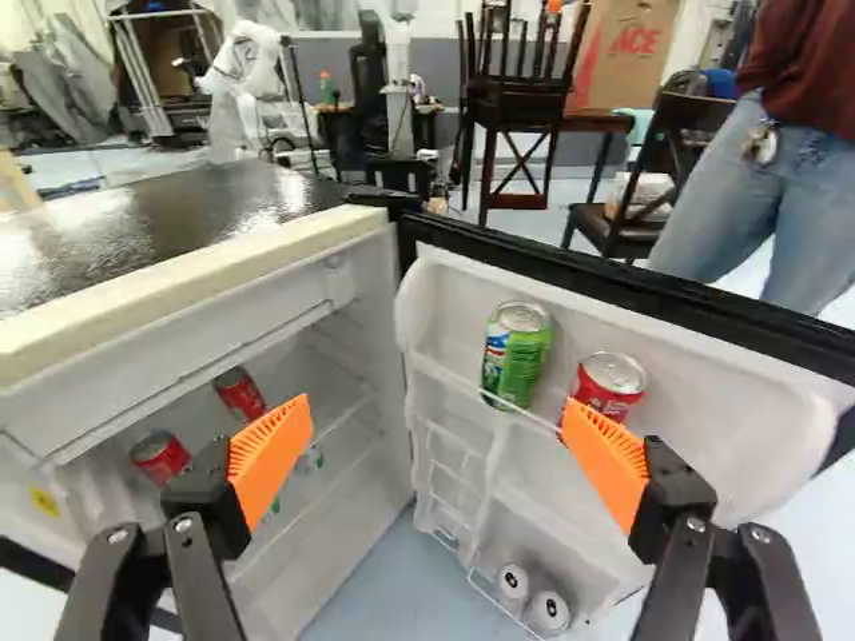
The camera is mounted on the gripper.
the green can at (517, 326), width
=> ~5.9 cm
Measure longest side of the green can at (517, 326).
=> ~10.0 cm
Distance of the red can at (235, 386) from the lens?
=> ~55.8 cm
